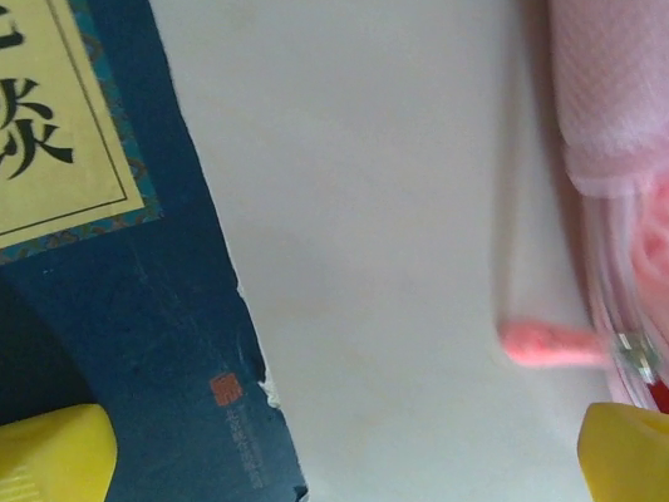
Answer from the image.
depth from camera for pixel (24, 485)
Depth: 7.1 cm.

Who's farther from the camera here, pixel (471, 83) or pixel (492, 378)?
Pixel (492, 378) sits farther back.

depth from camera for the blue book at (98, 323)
Estimated at 9.7 cm.

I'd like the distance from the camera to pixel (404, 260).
Roughly 12.9 cm.

